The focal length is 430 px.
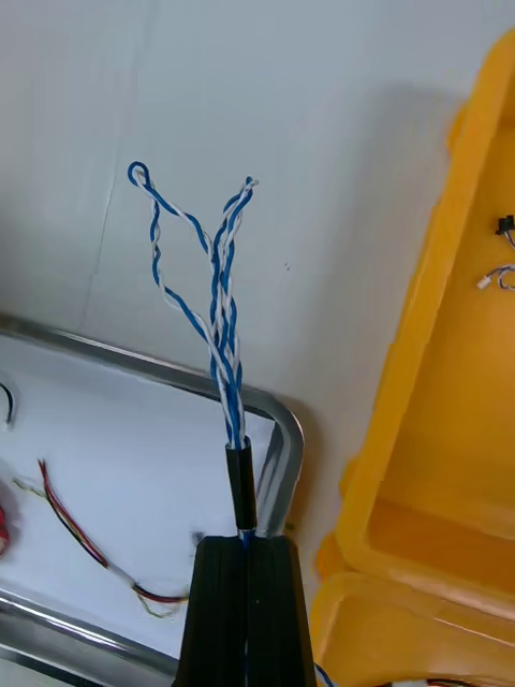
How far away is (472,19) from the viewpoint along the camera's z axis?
272mm

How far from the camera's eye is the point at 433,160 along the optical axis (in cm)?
28.2

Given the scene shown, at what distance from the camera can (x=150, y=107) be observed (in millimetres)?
303

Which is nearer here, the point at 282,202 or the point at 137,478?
the point at 282,202

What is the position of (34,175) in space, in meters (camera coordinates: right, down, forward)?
(-0.163, -0.128, 0.320)

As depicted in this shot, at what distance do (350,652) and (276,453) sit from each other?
0.163 metres

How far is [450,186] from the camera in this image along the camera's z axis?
0.219 metres

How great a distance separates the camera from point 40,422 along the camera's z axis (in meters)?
0.332

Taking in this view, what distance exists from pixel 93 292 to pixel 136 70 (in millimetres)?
163

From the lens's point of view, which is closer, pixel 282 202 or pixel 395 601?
pixel 395 601

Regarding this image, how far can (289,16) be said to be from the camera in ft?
0.935

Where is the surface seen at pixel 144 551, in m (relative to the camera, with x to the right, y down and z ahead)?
(-0.081, 0.163, 0.329)

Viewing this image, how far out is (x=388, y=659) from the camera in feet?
1.016

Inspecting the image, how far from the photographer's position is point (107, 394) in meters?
0.322

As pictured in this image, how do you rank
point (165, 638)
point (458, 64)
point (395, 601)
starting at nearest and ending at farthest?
point (395, 601), point (458, 64), point (165, 638)

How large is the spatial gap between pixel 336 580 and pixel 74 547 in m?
0.213

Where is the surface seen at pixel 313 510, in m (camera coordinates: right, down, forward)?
(0.049, 0.124, 0.313)

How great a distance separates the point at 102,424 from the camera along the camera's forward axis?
325mm

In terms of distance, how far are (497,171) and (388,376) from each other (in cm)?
16.2

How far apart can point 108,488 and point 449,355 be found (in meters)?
0.270

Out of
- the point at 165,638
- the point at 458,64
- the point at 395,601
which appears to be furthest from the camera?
the point at 165,638

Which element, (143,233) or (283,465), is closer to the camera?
(283,465)

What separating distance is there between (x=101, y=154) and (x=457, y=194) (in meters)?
0.245
